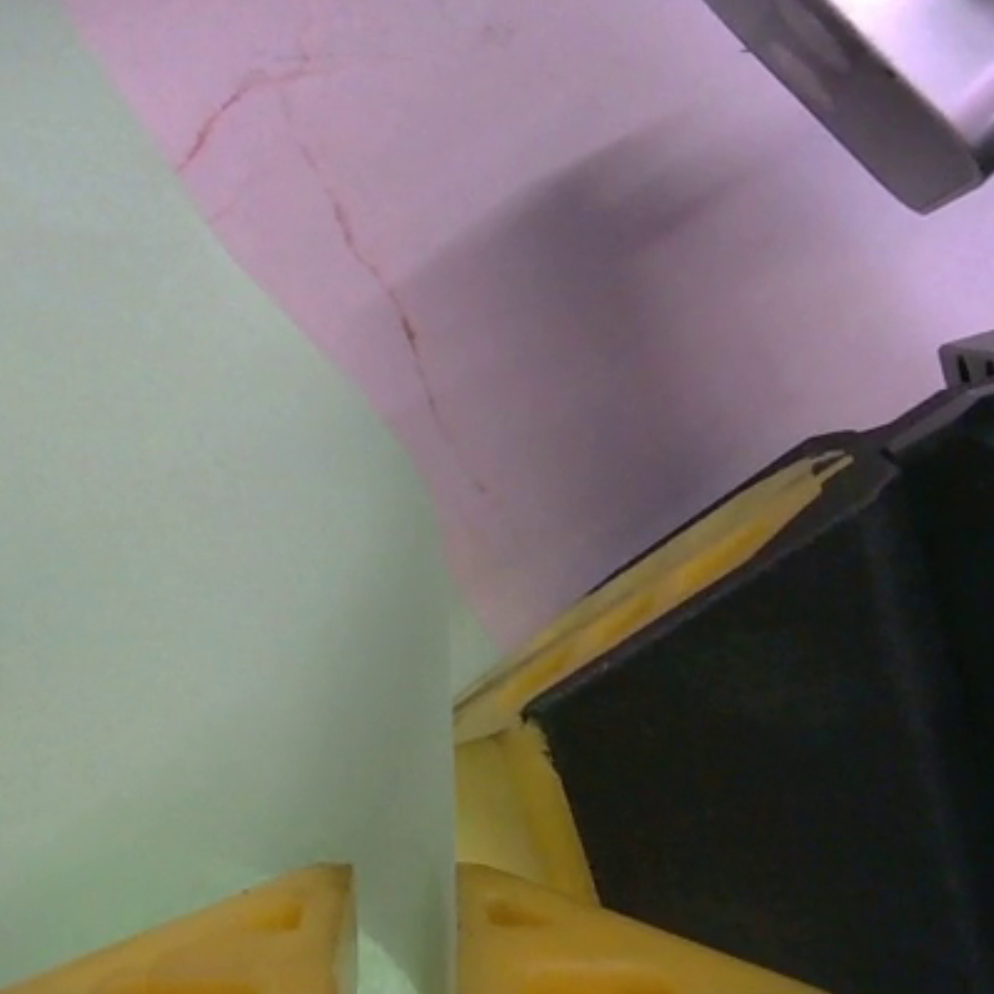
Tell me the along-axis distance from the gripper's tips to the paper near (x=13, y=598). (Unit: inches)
That'd be 0.8 inches.
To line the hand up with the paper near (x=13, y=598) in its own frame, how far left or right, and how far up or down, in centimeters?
Shift 4.0 centimeters left and 2.3 centimeters up.
